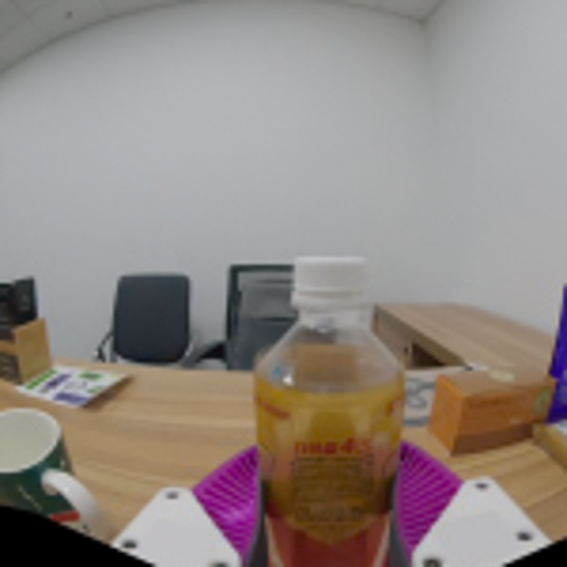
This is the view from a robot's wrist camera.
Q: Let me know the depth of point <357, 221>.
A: 157.9 cm
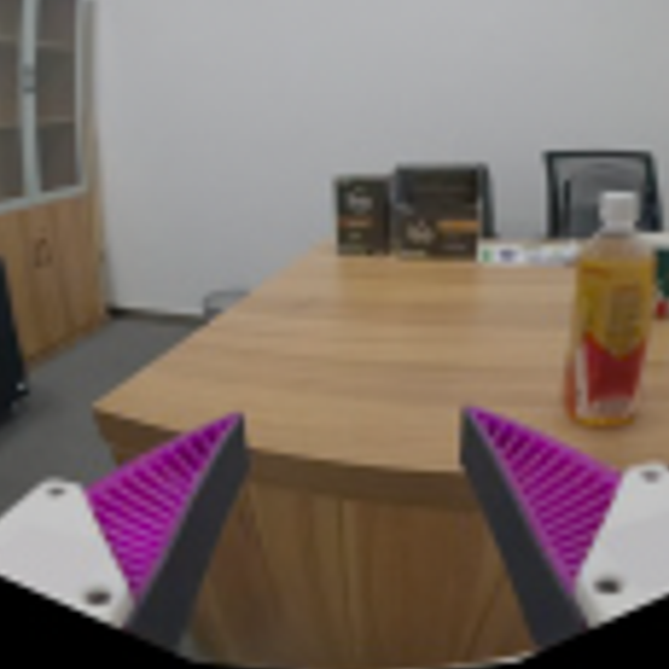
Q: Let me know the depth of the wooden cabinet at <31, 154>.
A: 184.0 cm
